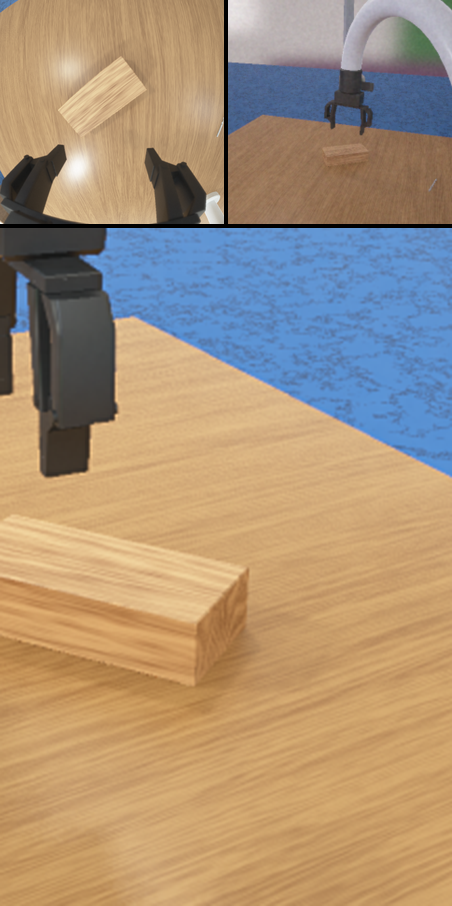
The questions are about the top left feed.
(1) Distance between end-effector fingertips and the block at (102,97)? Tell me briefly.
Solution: Around 8 cm, I'd say.
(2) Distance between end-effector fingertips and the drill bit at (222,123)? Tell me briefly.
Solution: Around 24 cm, I'd say.
